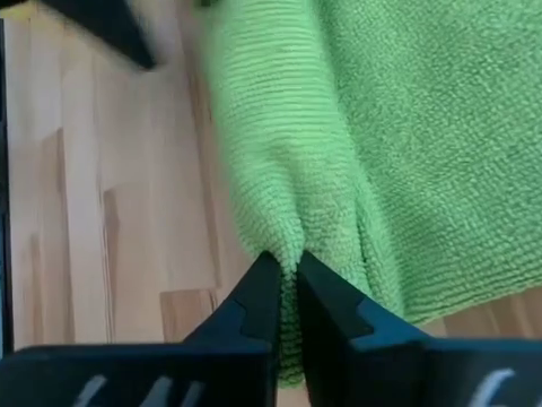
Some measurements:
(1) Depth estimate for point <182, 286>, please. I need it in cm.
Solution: 17.5 cm
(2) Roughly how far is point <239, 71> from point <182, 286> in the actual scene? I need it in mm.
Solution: 102 mm
